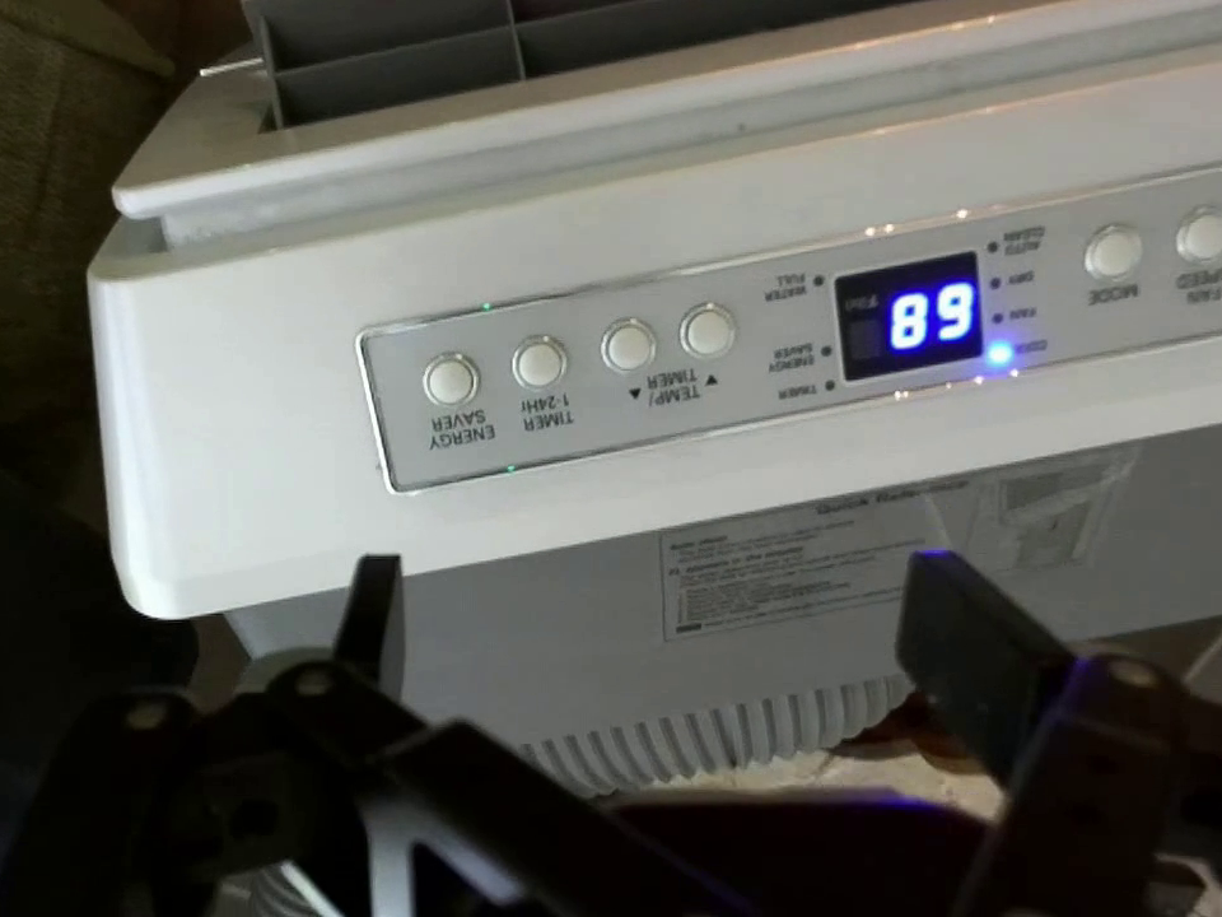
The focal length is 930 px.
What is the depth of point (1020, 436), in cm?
27.1
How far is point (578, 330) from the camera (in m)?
0.261
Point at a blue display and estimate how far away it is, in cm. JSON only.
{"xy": [910, 303], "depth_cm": 26.0}
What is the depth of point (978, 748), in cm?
13.7
